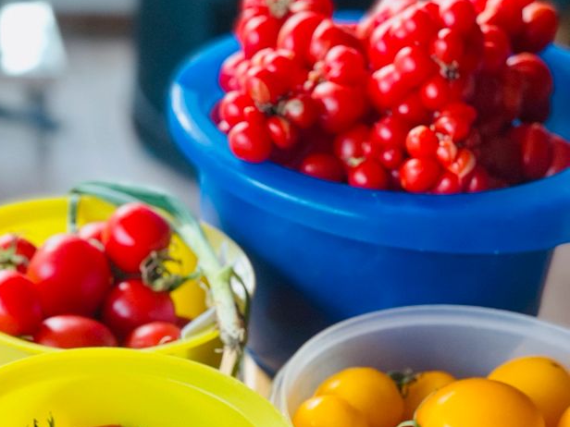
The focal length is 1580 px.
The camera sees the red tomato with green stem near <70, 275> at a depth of 785 mm.
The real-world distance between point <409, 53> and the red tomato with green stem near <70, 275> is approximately 202 mm.
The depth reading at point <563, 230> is 786 mm.
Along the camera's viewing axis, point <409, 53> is 789 mm out.
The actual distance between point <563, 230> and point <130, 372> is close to 234 mm.
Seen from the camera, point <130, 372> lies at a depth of 712 mm.
